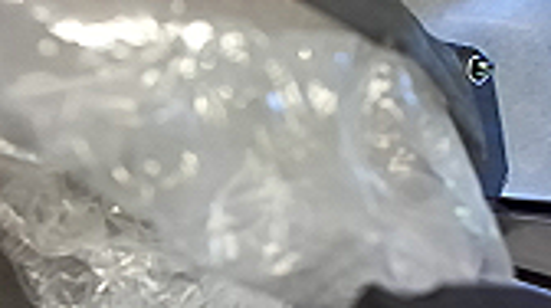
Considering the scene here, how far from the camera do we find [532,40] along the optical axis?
1.115m

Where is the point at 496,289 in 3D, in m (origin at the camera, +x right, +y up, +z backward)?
(0.075, -0.046, -0.100)

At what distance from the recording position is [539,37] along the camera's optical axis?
3.663ft

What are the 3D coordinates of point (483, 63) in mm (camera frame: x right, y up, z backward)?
(423, 183, -604)

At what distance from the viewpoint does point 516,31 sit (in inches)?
42.37

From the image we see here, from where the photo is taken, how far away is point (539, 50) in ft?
3.780

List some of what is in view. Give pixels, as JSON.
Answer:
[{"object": "bag", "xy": [247, 149]}]

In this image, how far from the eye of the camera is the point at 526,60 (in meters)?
1.119

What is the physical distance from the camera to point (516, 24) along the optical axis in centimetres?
104.1

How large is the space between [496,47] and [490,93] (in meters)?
0.611

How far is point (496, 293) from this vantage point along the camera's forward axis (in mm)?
97

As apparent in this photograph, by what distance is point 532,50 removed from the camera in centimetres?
113.1
